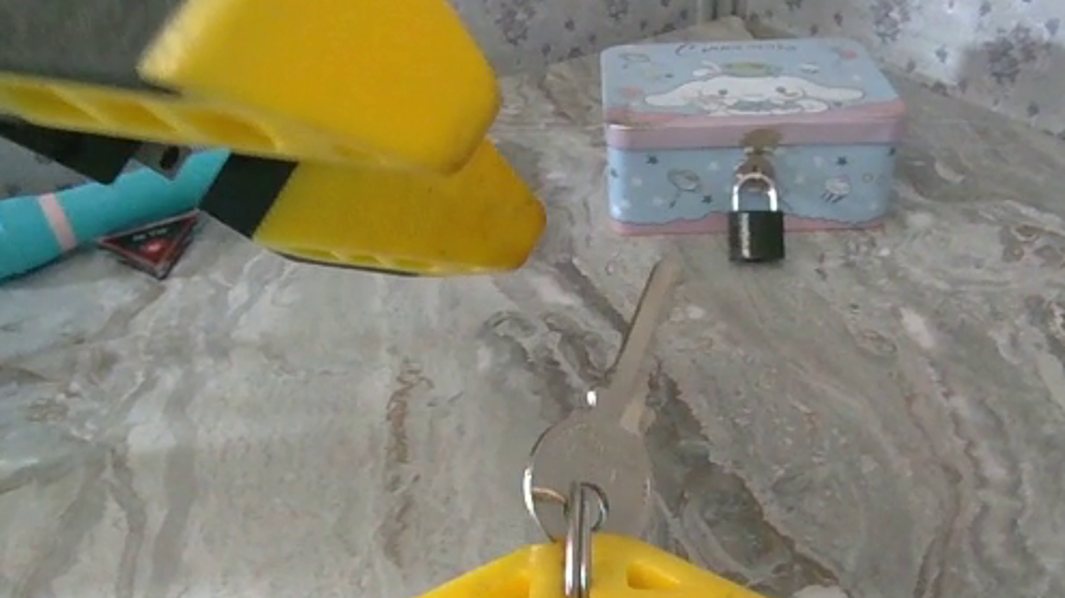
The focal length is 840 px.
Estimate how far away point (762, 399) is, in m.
0.396
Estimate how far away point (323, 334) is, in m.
0.452
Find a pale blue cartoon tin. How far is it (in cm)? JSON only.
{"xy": [814, 106], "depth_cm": 46.5}
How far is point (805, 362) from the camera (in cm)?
41.6
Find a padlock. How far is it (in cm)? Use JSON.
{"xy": [751, 226], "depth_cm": 48.0}
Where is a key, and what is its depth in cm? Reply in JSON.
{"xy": [594, 446], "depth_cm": 9.8}
